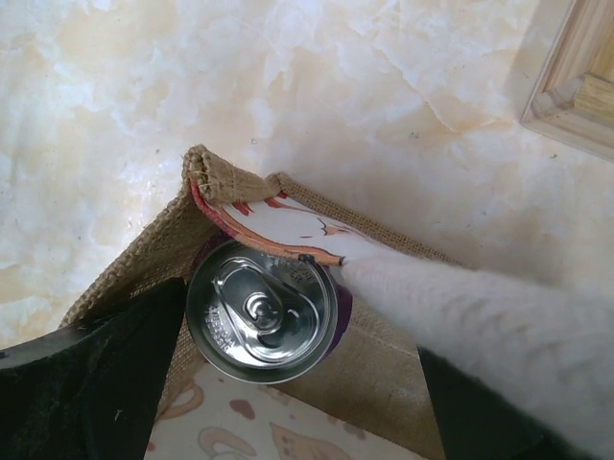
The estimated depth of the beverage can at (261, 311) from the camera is 5.3 inches.
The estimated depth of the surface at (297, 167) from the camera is 9.4 inches.
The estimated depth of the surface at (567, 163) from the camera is 9.1 inches.
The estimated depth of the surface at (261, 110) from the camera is 9.3 inches.
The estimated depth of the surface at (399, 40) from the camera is 9.0 inches.
